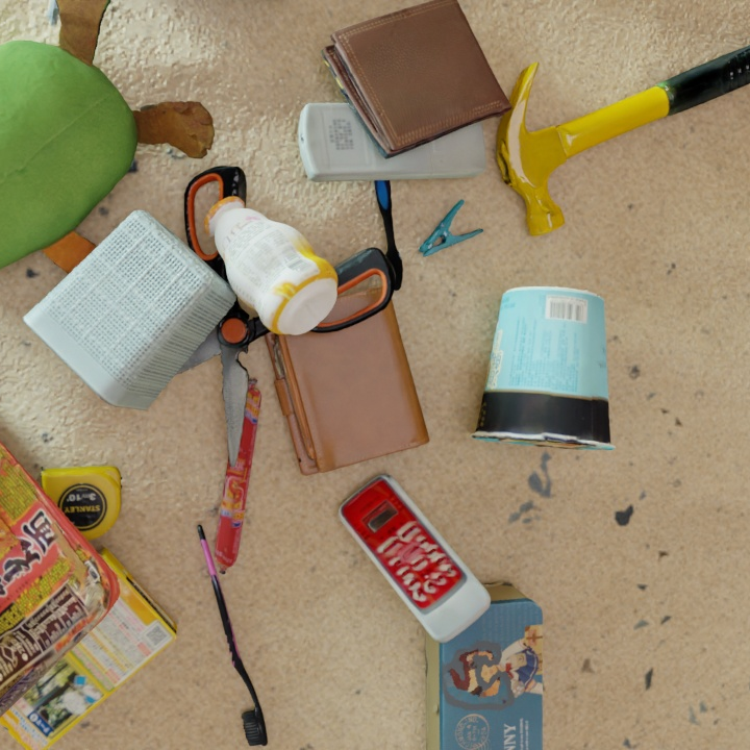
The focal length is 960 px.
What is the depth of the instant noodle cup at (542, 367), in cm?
75.1
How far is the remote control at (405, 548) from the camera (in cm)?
74.5
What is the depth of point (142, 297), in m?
0.629
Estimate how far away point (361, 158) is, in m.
0.727
